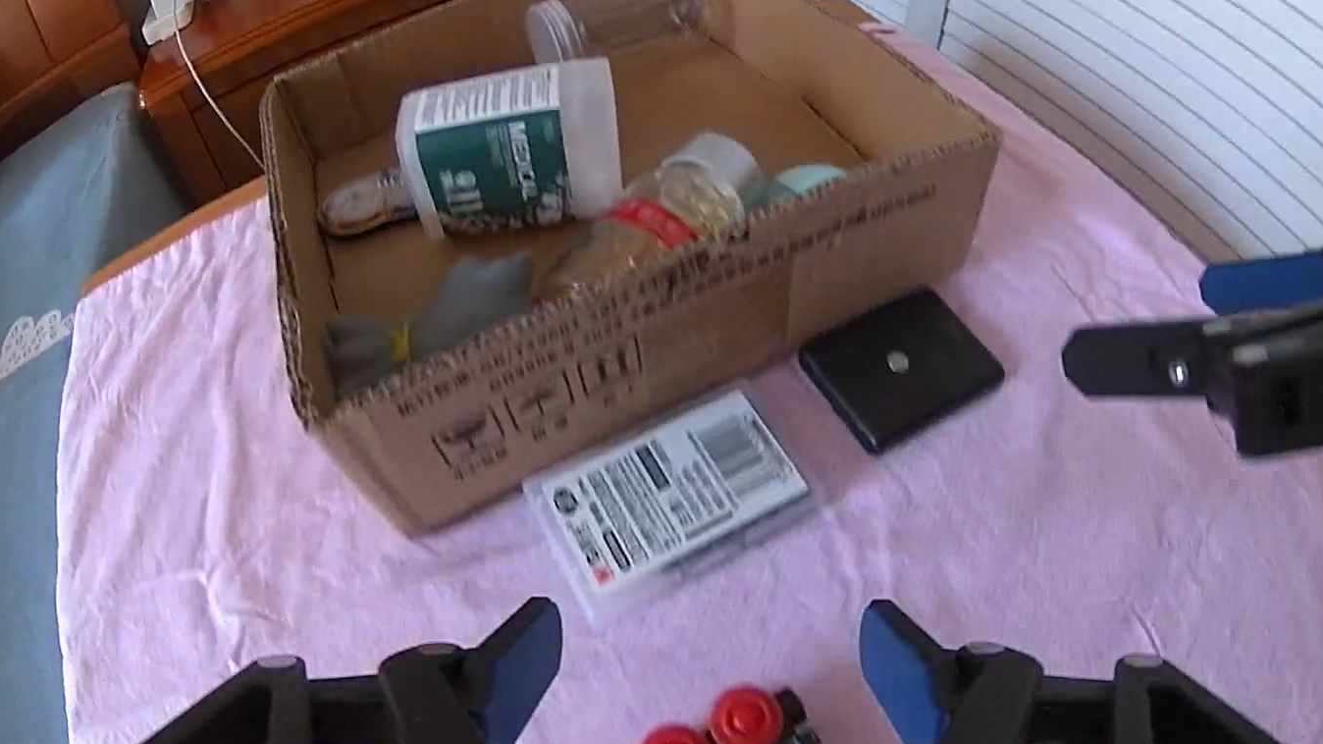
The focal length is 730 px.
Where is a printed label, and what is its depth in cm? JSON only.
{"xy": [672, 493], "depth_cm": 23.7}
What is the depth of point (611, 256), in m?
0.230
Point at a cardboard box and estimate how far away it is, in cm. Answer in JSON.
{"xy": [878, 242], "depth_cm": 24.5}
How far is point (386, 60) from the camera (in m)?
0.319
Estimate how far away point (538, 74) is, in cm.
24.6
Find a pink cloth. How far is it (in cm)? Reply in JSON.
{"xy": [1065, 527], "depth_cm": 23.8}
